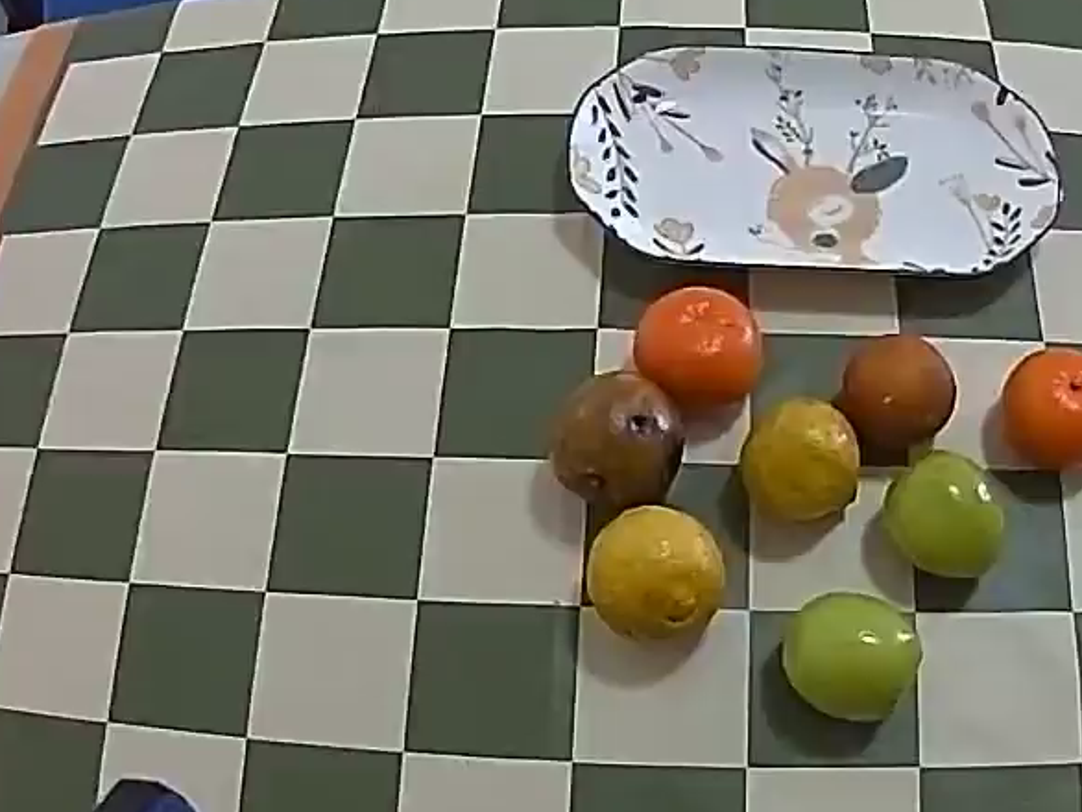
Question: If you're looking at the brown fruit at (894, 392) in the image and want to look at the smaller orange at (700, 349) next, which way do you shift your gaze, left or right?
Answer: left

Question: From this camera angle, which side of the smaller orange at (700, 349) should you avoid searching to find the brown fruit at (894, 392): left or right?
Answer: left

